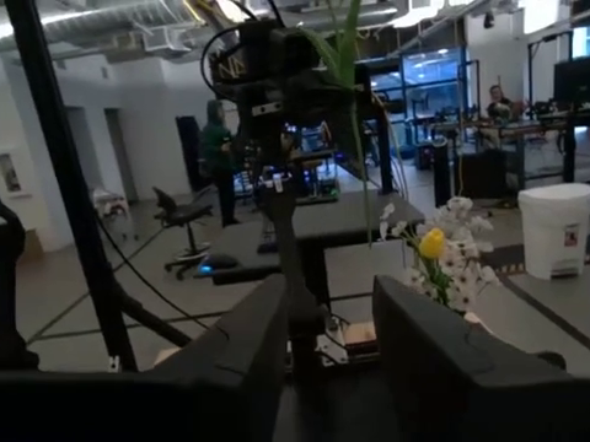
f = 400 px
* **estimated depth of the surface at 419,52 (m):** 5.59
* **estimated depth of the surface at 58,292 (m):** 3.89
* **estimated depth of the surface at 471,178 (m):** 4.91
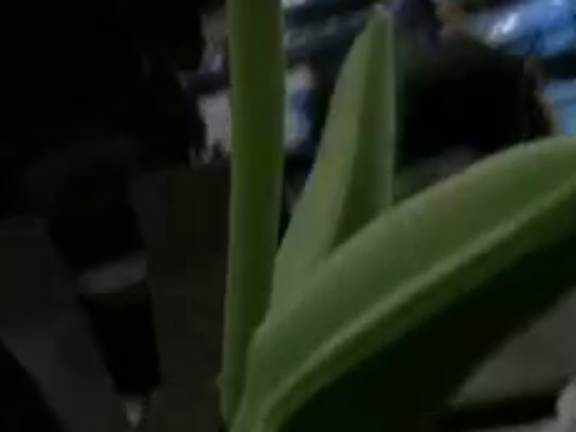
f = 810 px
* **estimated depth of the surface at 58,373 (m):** 0.13
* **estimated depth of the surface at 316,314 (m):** 0.07
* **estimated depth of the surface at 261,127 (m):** 0.09
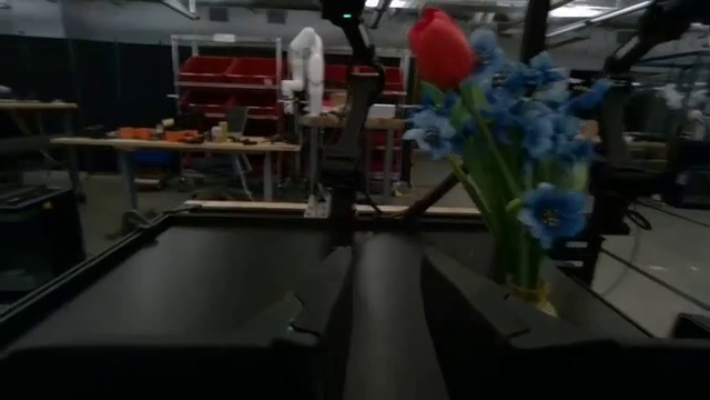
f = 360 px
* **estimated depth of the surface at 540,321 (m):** 0.06
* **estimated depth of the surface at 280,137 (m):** 3.27
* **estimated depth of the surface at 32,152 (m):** 3.35
